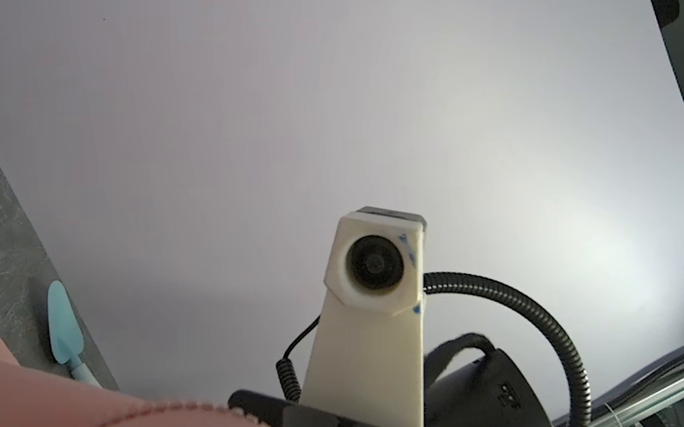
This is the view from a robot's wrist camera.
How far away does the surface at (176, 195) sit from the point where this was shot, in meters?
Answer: 0.710
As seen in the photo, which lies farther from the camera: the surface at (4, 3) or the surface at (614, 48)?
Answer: surface at (614, 48)
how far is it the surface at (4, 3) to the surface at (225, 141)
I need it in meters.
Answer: 0.335
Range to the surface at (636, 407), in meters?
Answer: 0.823
